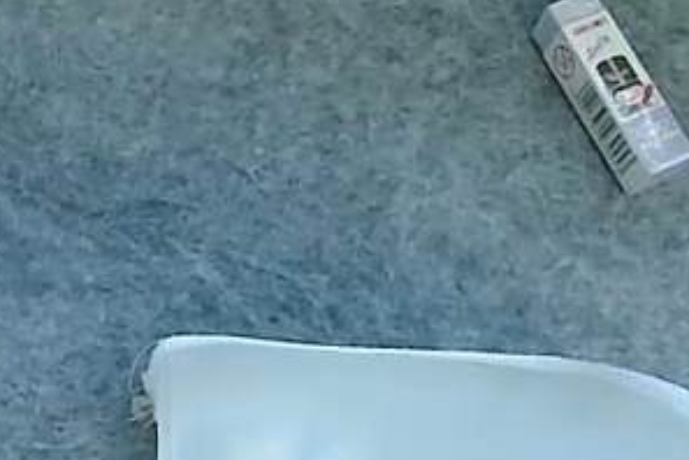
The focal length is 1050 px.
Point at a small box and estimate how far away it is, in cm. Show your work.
Location: (632, 121)
Endpoints: (557, 3), (664, 177)
Apparent size = √((664 - 557)² + (177 - 3)²) = 204 px
Physical size ≈ 5.9 cm
Depth = focal length · physical size / apparent size = 1050 · 5.9 / 204 = 30.4 cm
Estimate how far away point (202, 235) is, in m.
0.298
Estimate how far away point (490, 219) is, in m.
0.299
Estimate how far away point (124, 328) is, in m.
0.290
